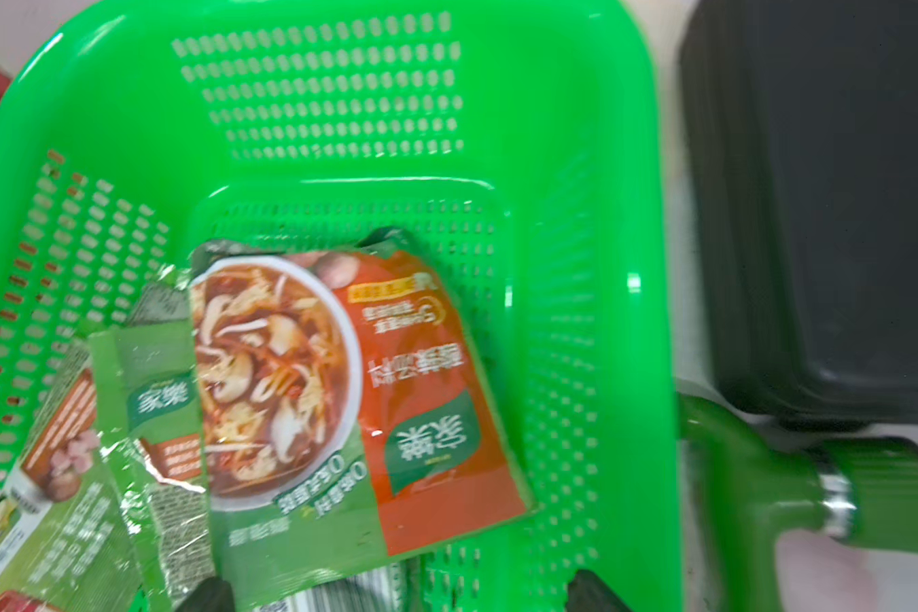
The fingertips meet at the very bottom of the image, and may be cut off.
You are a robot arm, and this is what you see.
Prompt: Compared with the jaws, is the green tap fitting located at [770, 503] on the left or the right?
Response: Right.

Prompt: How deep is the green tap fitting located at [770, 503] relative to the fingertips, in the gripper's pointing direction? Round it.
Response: 7 centimeters.

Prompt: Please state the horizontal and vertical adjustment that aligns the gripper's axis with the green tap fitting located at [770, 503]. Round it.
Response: Right 14 centimeters / down 4 centimeters.

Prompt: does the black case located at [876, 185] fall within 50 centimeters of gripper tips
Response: Yes.

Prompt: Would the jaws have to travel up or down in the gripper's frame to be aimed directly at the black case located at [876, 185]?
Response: Up.

